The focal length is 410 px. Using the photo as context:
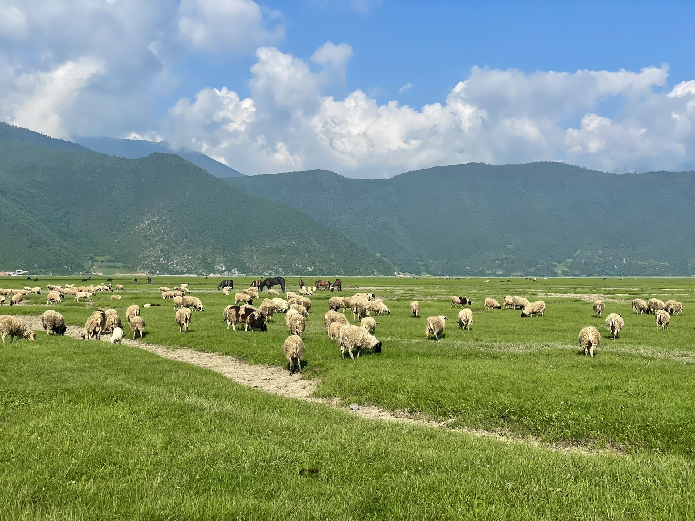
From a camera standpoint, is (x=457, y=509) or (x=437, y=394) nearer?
(x=457, y=509)

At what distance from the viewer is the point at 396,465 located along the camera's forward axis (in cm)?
751

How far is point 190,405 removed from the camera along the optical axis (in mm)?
10648

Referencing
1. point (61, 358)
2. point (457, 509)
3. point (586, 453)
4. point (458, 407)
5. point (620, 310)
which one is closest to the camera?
point (457, 509)

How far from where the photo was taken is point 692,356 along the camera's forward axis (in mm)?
18594

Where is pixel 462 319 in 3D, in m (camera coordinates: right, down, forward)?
(8.31, 4.26, 29.69)

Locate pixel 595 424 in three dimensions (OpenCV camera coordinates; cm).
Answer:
(653, 433, 1078)

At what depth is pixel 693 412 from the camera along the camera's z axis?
34.8ft

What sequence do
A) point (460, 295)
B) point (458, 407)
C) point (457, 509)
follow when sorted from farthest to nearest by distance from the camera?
1. point (460, 295)
2. point (458, 407)
3. point (457, 509)

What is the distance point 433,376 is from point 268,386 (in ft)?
20.9

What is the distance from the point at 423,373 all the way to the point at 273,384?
599 centimetres

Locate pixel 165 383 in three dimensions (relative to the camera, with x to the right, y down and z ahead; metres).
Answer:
(-6.13, 4.15, 13.83)

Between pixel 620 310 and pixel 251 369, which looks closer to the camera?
pixel 251 369

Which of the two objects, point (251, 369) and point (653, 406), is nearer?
point (653, 406)

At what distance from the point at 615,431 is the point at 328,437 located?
7.47m

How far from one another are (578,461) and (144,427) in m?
9.07

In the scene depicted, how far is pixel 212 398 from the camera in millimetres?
12047

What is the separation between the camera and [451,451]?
27.6ft

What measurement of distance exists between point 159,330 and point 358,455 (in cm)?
2341

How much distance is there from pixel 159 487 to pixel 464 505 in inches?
181

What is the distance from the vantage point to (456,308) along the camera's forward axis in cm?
4469

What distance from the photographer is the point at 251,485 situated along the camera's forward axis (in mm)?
6508

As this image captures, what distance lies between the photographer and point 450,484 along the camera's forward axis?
6684 millimetres
